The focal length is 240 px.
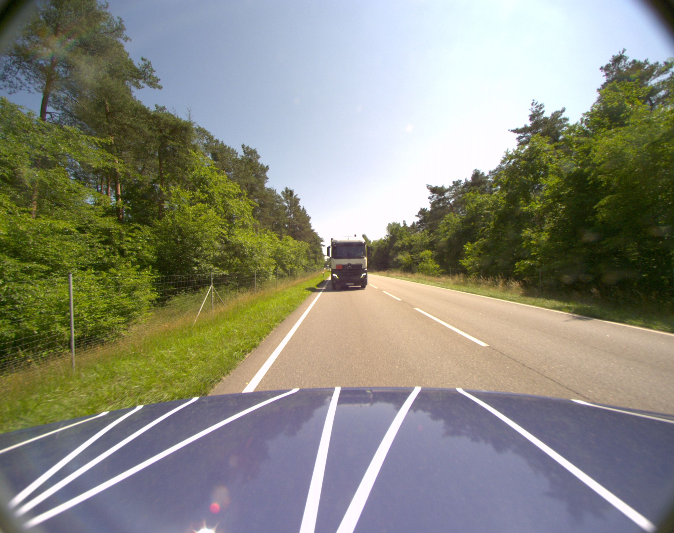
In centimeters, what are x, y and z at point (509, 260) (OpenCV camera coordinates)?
(1388, -74, 1925)

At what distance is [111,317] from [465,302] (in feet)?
41.5

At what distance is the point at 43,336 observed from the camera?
5848mm

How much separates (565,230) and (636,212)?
375 centimetres

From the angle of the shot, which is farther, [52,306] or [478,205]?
[478,205]

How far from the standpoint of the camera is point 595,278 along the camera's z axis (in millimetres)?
10499

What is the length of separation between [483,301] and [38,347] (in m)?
14.0

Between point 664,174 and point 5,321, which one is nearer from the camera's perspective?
point 5,321

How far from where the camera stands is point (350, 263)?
17.0 m

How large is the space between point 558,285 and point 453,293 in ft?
16.8

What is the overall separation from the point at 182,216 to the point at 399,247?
51.2 meters

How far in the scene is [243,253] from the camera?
1723 cm

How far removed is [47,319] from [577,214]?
23.1 meters

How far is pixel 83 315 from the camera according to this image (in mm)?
6823

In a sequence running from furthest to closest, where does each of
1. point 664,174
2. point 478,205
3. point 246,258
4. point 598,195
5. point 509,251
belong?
1. point 478,205
2. point 246,258
3. point 509,251
4. point 598,195
5. point 664,174

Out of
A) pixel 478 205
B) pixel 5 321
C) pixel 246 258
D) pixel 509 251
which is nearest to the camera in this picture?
pixel 5 321

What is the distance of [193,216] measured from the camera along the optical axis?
13.9 m

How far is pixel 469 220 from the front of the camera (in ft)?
90.5

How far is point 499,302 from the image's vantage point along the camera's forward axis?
9.65 m

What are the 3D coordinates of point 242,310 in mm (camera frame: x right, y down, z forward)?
(-3661, 1574, 9017)

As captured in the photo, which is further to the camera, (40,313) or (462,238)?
(462,238)

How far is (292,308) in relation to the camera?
30.8 feet

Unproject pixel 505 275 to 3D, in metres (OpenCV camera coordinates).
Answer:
(11.99, 0.47, 16.97)
